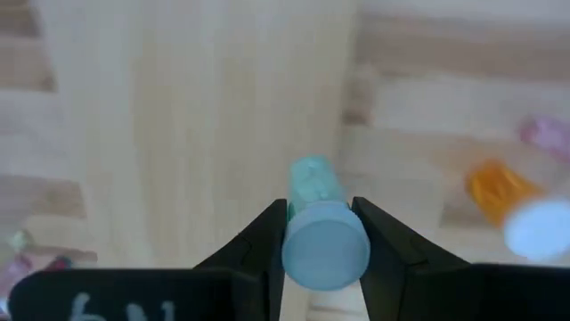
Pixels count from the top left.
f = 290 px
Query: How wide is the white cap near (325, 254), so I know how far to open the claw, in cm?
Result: 2.4 centimetres
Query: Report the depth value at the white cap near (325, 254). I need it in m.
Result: 0.081 metres
